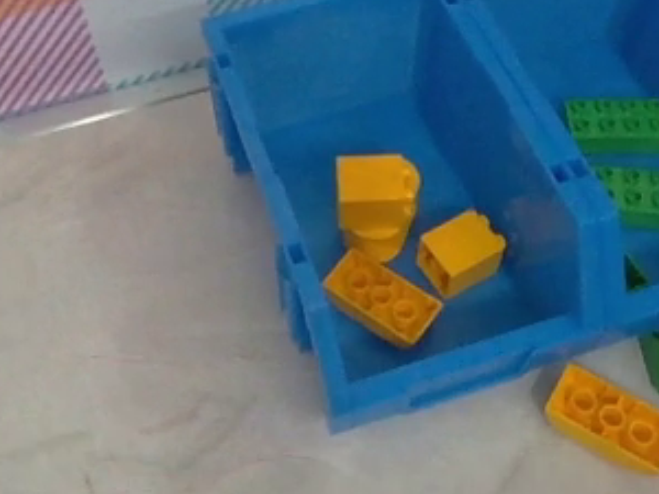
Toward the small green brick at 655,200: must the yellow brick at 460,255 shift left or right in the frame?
Right
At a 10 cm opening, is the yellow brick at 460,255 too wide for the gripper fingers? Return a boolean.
False
